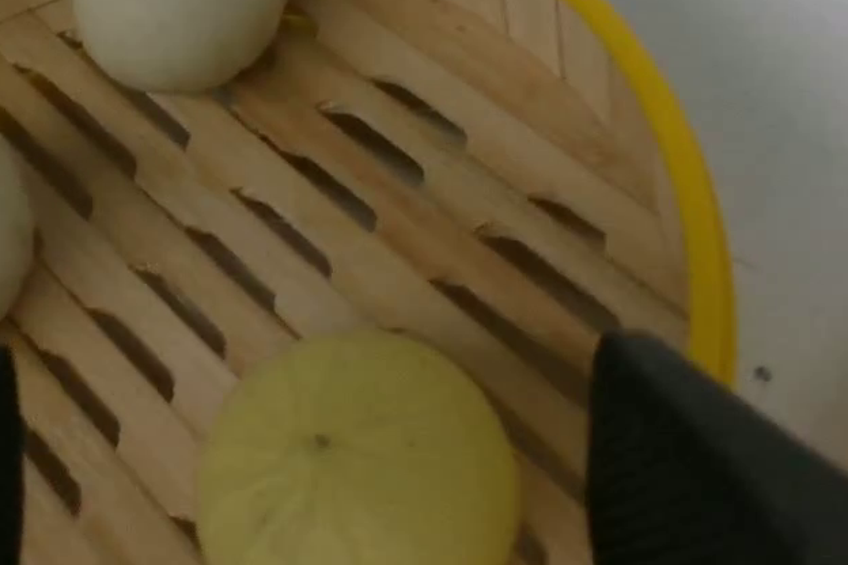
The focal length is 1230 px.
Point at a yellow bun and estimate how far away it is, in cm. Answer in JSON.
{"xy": [356, 455], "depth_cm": 20.5}
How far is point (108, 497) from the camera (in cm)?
24.7
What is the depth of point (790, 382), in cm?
26.3
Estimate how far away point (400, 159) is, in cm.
28.7
